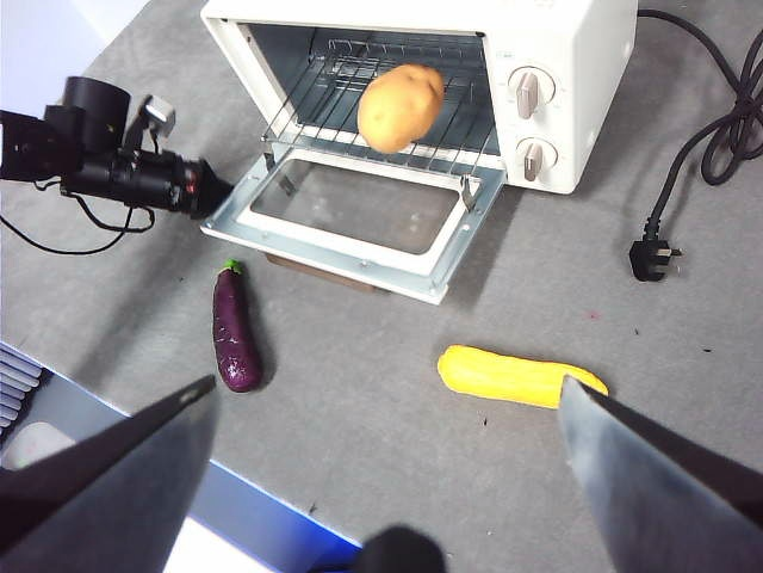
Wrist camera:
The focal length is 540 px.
(1) Does the width of the potato exceed 200 millimetres? Return JSON.
Solution: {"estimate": false}
(2) Estimate how far from the lens the potato is. Report lengths in mm. Return JSON.
Solution: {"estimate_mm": 459}
